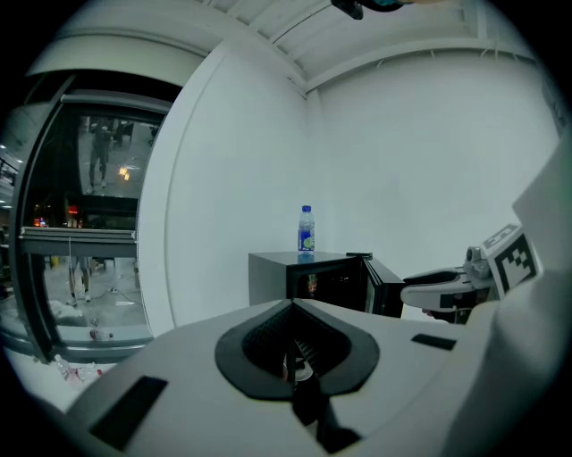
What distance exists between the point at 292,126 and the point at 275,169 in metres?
0.49

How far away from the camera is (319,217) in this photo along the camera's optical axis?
99.8 centimetres

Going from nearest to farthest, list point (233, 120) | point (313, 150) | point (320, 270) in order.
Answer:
point (320, 270), point (233, 120), point (313, 150)

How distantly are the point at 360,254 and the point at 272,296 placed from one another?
37.6cm

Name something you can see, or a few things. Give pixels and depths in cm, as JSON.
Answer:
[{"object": "fridge", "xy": [273, 279], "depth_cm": 37.2}]

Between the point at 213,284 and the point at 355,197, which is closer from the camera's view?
the point at 213,284

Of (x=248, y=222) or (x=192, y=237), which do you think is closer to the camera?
(x=192, y=237)

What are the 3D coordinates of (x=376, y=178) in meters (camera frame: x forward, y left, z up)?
(0.775, -0.588, 0.342)

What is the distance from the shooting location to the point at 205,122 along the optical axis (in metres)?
0.48

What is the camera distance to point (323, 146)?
100.4 cm

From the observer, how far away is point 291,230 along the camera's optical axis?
0.85 metres

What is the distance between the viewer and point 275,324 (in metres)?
0.09

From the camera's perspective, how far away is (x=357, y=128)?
84.4cm

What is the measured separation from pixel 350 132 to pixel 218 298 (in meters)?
1.40

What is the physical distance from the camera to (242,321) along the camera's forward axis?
3.06 inches

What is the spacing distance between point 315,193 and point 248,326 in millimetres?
1049

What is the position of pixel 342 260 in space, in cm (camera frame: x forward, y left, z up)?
(44.6, -18.9, -10.6)

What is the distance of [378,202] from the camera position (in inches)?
30.38
